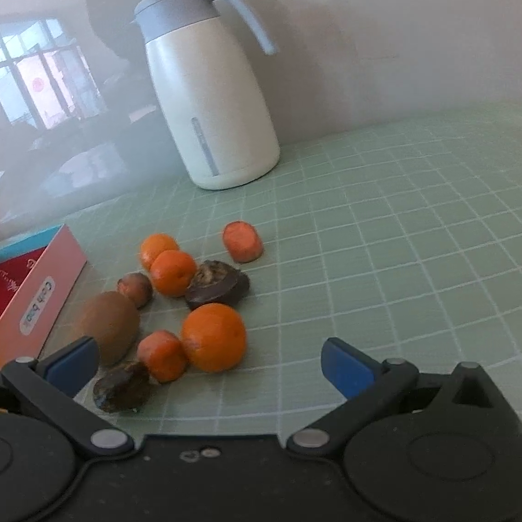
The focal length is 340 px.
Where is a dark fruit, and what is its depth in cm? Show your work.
Position in the image: (217, 290)
Opposite edges: (188, 286), (249, 280)
Apparent span = √((249 − 188)² + (286 − 280)²) = 61 px
Actual span ≈ 4.4 cm
Distance from the camera = focal length × actual span / apparent span = 340 × 4.4 / 61 = 24.5 cm
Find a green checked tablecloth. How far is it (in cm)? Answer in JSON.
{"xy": [426, 246], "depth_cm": 22.1}
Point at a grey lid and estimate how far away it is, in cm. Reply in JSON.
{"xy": [175, 12], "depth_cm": 30.1}
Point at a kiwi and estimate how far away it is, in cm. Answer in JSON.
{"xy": [109, 327], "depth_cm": 23.3}
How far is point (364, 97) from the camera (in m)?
0.418
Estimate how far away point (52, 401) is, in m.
0.067
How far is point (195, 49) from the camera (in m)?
0.323
